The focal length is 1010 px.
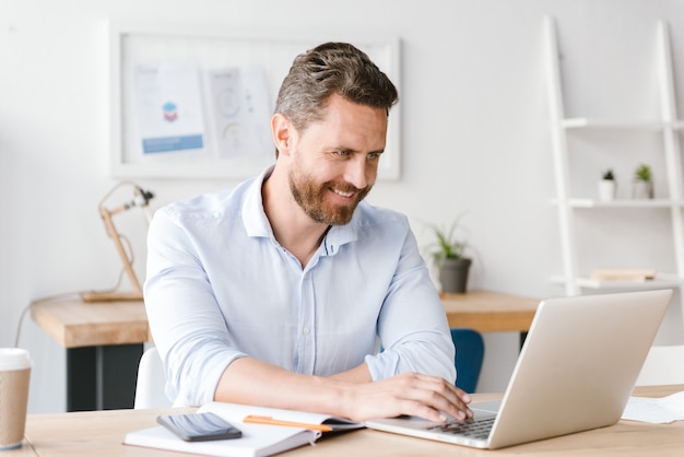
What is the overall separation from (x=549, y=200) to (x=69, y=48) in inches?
80.3

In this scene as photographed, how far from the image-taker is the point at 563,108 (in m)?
4.29

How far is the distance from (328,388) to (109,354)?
5.04 feet

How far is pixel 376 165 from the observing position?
207 cm

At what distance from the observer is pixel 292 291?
6.88 ft

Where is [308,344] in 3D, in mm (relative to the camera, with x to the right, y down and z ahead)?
(-69, 241, 2086)

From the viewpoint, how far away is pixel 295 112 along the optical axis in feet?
6.75

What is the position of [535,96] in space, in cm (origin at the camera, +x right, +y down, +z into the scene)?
(82, -56, 426)

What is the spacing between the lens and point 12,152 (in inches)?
139

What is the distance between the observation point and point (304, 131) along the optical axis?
2.04 metres

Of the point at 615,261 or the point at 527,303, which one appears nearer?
the point at 527,303

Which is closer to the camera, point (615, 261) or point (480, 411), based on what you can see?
point (480, 411)

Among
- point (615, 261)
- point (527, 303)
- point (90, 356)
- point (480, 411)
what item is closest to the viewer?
point (480, 411)

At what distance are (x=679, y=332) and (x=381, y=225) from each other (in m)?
2.70

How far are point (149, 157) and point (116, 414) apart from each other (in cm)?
218

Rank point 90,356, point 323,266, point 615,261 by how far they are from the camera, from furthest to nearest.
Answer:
1. point 615,261
2. point 90,356
3. point 323,266

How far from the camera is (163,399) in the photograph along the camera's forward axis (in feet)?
6.56

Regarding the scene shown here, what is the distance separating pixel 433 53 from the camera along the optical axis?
409 cm

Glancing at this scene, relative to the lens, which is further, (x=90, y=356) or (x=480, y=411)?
(x=90, y=356)

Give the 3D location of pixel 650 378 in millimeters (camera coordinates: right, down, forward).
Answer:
(722, 351, 2357)

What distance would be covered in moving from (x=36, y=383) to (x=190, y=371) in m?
2.05

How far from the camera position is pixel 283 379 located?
5.48 ft

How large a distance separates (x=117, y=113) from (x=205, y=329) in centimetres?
195
